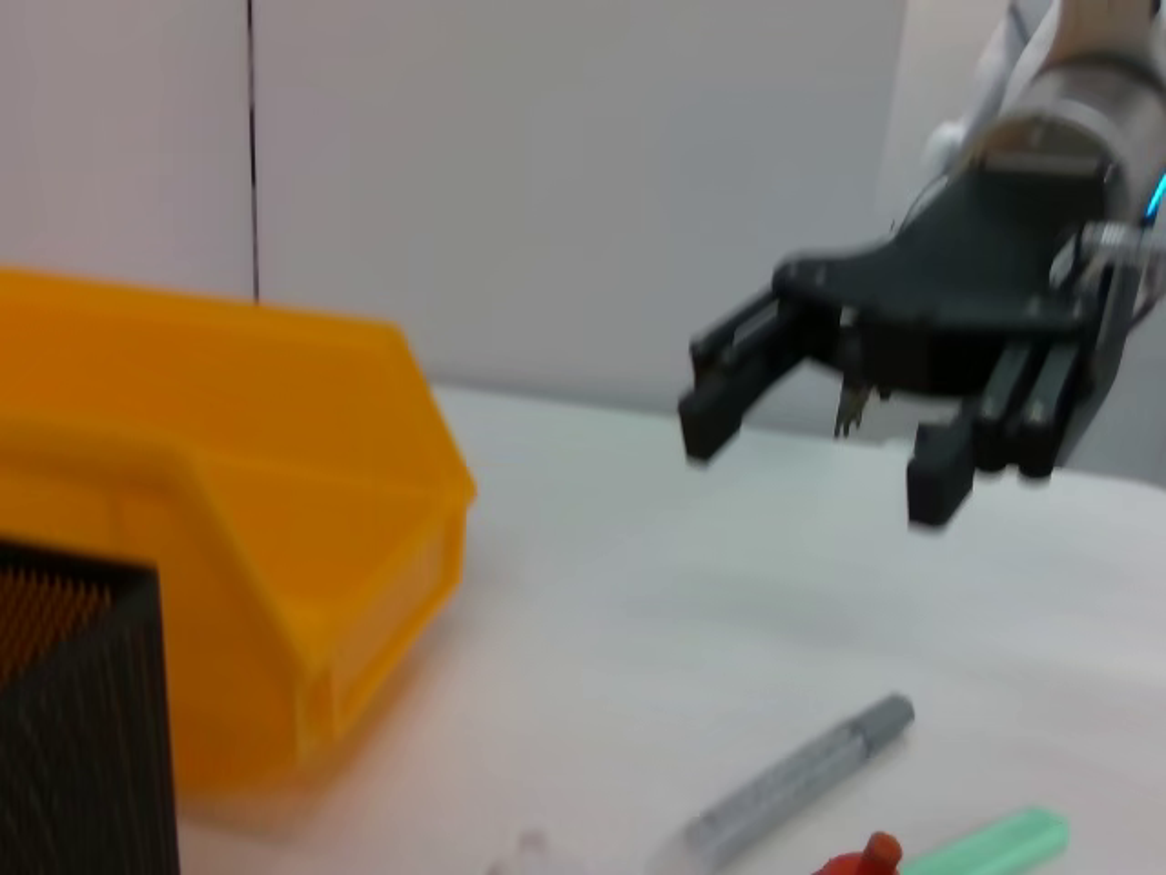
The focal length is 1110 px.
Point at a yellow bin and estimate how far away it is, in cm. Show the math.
Location: (257, 451)
Endpoints: (179, 785), (247, 307)
Size in the image = √((247 − 179)² + (785 − 307)²) = 483 px
True size ≈ 17.5 cm
Depth = focal length × true size / size in the image = 1110 × 17.5 / 483 = 40.2 cm
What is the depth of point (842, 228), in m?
0.688
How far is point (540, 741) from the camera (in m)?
0.381
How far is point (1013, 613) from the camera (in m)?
0.495
